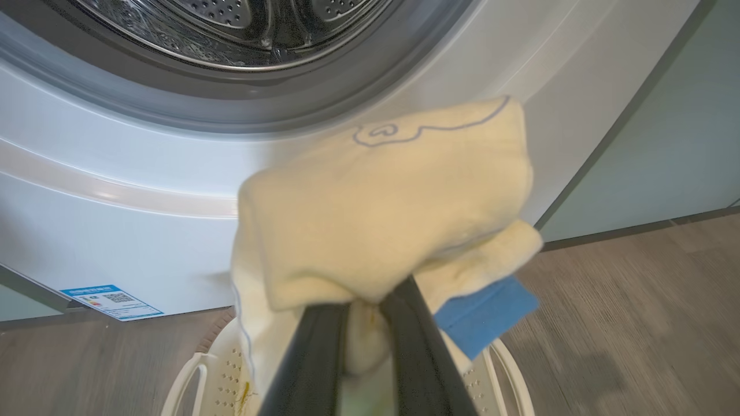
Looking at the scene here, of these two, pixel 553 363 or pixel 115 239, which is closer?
pixel 115 239

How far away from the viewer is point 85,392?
1.263 ft

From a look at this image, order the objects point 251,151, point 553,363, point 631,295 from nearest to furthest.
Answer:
point 251,151 < point 553,363 < point 631,295

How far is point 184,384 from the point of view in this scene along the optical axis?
0.258m

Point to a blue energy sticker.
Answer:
(109, 300)

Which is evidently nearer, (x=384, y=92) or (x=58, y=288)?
(x=384, y=92)

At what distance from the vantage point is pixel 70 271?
29.6cm

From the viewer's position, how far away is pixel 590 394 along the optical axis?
38.0 cm

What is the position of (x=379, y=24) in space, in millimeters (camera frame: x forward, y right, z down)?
(183, 6, -116)

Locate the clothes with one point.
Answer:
[381,208]

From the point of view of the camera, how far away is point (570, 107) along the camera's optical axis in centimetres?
22.9

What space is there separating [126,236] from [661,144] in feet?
1.816

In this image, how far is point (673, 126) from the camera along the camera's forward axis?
0.270 metres

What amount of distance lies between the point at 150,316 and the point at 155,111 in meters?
0.372

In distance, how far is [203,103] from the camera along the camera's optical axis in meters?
0.210

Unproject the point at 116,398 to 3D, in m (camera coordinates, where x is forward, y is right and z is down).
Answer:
(0.380, -0.362, 0.281)

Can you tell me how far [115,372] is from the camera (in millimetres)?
402

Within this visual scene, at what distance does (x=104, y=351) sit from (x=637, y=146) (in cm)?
76.7

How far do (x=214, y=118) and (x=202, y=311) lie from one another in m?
0.378
